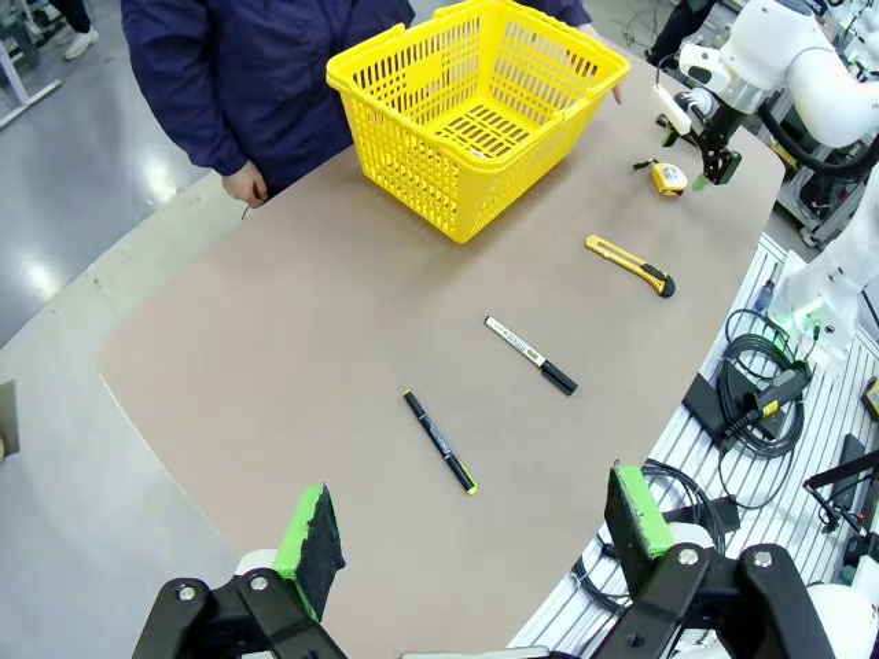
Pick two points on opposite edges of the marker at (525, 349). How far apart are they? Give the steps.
Actual size: about 13.5 cm
Endpoints: (488, 317), (573, 391)
Apparent size = sqrt((573 - 488)^2 + (391 - 317)^2) = 113 px
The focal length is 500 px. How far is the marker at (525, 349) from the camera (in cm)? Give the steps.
Distance = focal length * actual size / apparent size = 500 * 13.5 / 113 = 59.7 cm
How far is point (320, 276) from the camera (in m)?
0.611
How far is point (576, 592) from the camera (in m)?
0.592
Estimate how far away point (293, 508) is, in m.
0.484
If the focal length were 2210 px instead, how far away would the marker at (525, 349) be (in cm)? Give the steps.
Distance = focal length * actual size / apparent size = 2210 * 13.5 / 113 = 264.0 cm
